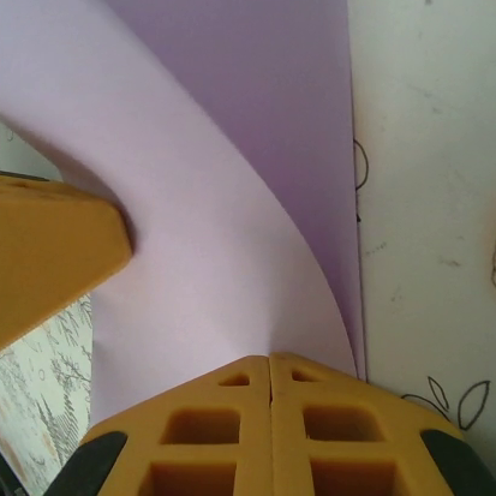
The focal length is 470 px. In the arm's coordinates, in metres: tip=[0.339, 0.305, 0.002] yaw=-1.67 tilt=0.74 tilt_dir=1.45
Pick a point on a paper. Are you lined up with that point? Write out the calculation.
Paper: at (210, 149)
Spot straight below the gripper: (274, 379)
Error right in the image ≈ -0.013 m
Error up in the image ≈ 0.045 m
Image right, in the arm's axes = (cos(yaw), sin(yaw)) = (cos(-1.67), sin(-1.67)) = (-0.099, -0.995)
Image up, in the arm's axes = (-sin(yaw), cos(yaw)) = (0.995, -0.099)
Move = error right · image right + error up · image up = -0.013 · (-0.099, -0.995) + 0.045 · (0.995, -0.099) = (0.046, 0.008) m
Goal = tip + move = (0.339, 0.305) + (0.046, 0.008) = (0.385, 0.313) m
Distance to move = √(0.046² + 0.008²) = 0.047 m
Lined up (within 0.02 m)? 0.047 ≥ 0.02, so no
